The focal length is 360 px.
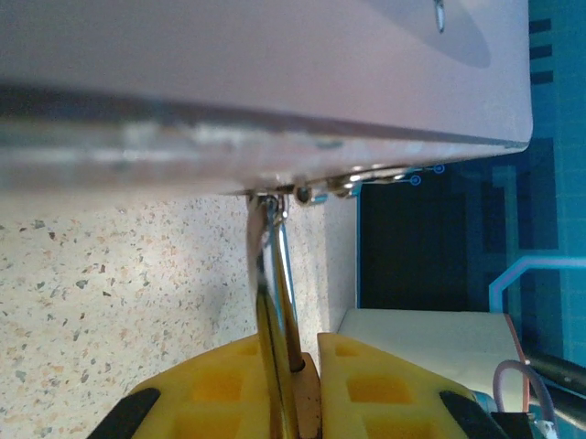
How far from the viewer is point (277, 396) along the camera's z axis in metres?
0.061

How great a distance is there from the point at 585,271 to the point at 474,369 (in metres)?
0.291

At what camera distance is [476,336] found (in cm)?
40.2

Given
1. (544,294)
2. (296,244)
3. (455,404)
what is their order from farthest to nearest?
1. (544,294)
2. (296,244)
3. (455,404)

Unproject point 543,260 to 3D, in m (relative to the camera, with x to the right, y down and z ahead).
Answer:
(0.383, 0.063, 0.539)

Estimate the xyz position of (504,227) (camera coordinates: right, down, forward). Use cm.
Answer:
(33.7, 1.3, 56.2)

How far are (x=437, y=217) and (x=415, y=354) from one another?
0.275 meters

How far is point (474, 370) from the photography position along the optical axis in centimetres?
37.2

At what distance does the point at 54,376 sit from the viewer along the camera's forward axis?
0.119 meters

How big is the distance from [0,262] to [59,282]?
0.020 m

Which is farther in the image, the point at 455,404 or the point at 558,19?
the point at 558,19

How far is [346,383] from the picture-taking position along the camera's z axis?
0.064 metres

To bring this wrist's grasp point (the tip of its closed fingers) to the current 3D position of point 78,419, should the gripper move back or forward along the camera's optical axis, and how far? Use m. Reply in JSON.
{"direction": "forward", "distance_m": 0.034}

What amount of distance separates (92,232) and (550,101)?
66.6cm

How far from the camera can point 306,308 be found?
350 millimetres

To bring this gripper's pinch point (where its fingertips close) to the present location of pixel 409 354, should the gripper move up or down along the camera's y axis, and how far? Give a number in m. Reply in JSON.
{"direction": "down", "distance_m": 0.120}

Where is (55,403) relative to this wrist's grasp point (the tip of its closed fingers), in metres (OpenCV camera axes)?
(-0.082, 0.028, 0.026)

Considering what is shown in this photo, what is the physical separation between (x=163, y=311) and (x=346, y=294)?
368mm

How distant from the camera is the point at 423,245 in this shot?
1.991 feet

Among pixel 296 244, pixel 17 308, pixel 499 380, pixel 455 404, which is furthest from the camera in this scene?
pixel 499 380

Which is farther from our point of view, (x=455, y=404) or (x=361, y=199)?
(x=361, y=199)

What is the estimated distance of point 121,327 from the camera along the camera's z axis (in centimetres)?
14.5

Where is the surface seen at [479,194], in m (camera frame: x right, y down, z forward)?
(0.305, -0.040, 0.581)

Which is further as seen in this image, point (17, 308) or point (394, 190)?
point (394, 190)

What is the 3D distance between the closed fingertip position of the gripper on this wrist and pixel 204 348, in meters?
0.122

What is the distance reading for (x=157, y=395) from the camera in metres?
0.060

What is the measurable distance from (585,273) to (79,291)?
643 millimetres
